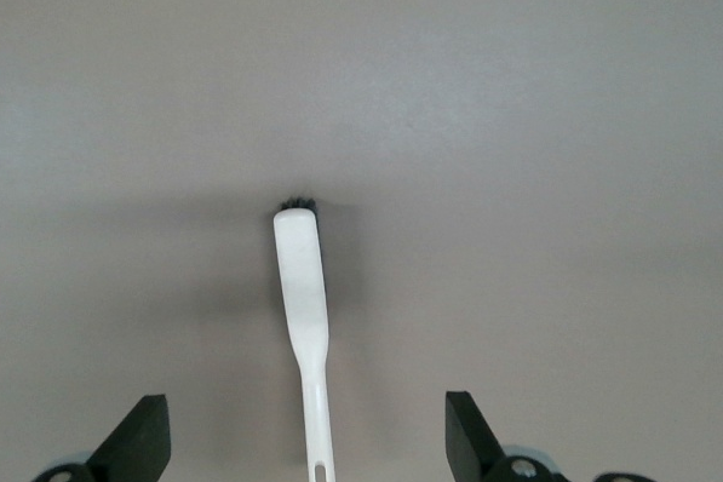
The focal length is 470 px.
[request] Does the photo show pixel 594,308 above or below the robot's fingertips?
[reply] above
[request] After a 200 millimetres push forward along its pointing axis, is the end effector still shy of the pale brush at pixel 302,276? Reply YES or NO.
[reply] YES
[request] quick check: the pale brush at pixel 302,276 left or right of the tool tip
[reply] left
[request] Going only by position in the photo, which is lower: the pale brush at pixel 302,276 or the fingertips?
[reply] the fingertips
